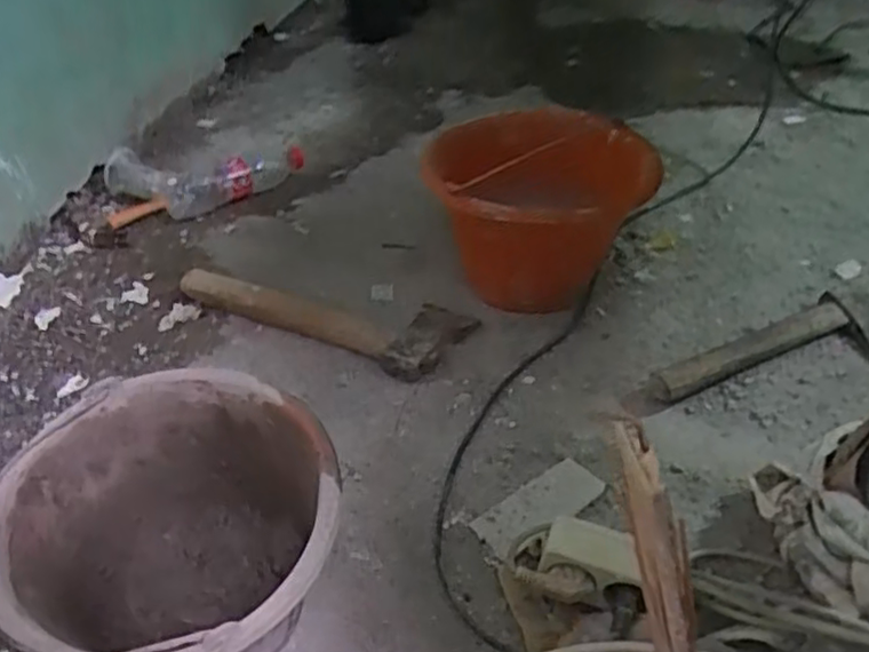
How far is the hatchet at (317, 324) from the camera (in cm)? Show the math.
Opposite edges: (179, 280), (479, 326)
Actual size ≈ 37.9 cm
Apparent size = √((479 − 179)² + (326 − 280)²) = 304 px
Focal length ≈ 730 px
Depth = focal length × actual size / apparent size = 730 × 37.9 / 304 = 91.0 cm
